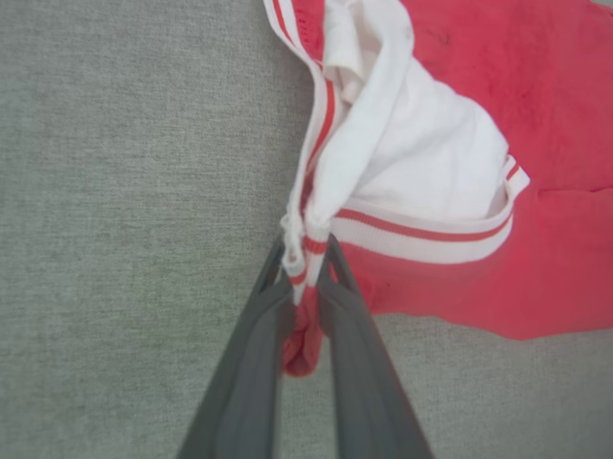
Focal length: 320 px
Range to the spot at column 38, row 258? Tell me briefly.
12.5 centimeters.
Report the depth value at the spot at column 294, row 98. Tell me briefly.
About 15.4 centimeters from the camera.
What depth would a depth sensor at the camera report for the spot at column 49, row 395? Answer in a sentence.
The camera is 12.2 centimeters from the spot at column 49, row 395.
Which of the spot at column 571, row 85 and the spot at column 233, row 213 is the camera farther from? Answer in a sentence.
That's the spot at column 571, row 85.
